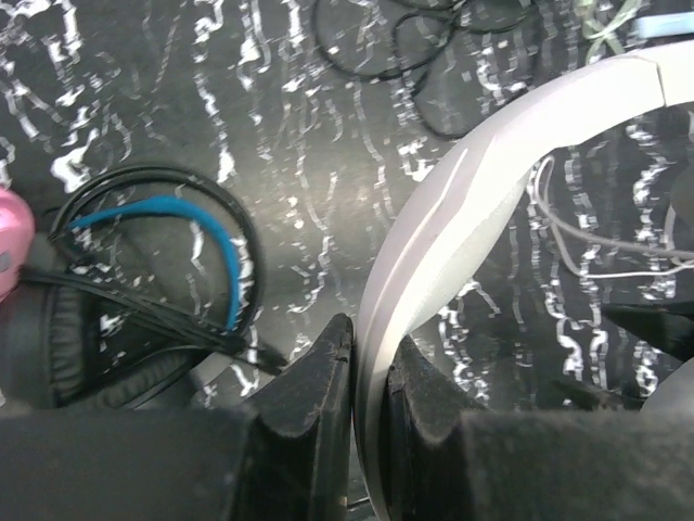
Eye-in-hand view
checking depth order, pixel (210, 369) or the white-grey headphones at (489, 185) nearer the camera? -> the white-grey headphones at (489, 185)
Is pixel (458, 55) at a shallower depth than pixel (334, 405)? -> no
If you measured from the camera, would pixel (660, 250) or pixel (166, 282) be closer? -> pixel (166, 282)
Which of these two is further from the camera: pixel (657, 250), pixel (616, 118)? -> pixel (657, 250)
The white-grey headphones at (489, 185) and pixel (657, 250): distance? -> 571 mm
